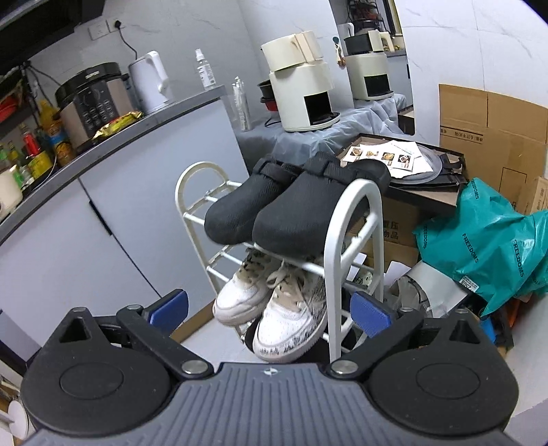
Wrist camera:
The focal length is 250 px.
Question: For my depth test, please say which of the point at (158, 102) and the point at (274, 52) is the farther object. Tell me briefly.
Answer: The point at (158, 102), I'd say.

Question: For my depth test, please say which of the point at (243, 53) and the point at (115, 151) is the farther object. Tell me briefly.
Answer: The point at (243, 53), I'd say.

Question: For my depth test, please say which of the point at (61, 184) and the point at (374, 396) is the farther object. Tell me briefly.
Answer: The point at (61, 184), I'd say.

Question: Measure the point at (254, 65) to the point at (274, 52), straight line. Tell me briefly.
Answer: Estimated: 0.678 meters.

